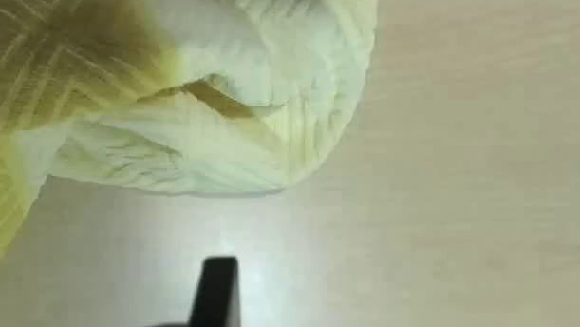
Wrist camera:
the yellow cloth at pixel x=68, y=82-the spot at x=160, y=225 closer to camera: yellow cloth at pixel x=68, y=82
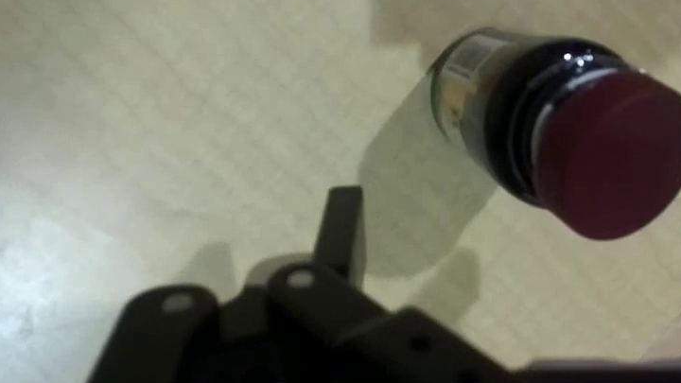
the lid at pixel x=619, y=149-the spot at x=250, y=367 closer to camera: spot at x=250, y=367
